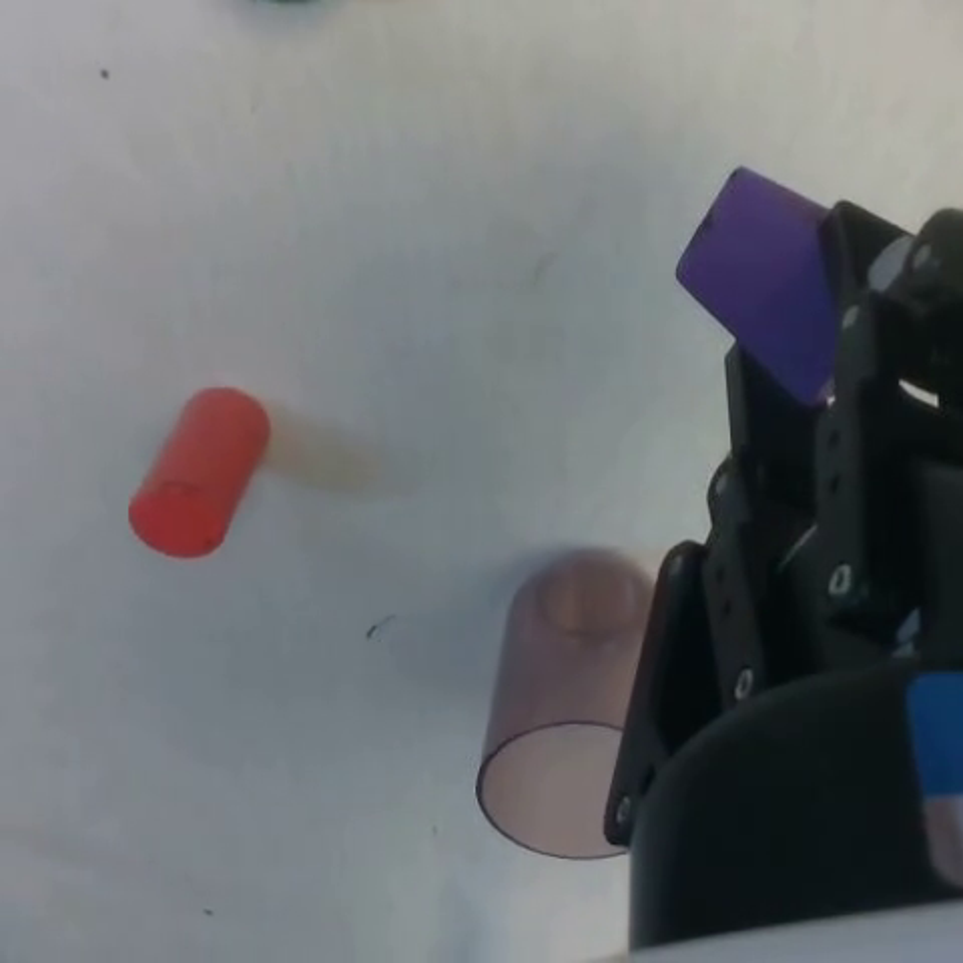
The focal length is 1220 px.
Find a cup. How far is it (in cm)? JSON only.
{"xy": [568, 707], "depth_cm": 38.5}
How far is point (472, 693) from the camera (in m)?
0.51
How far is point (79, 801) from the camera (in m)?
0.55
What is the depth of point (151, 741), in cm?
52.6
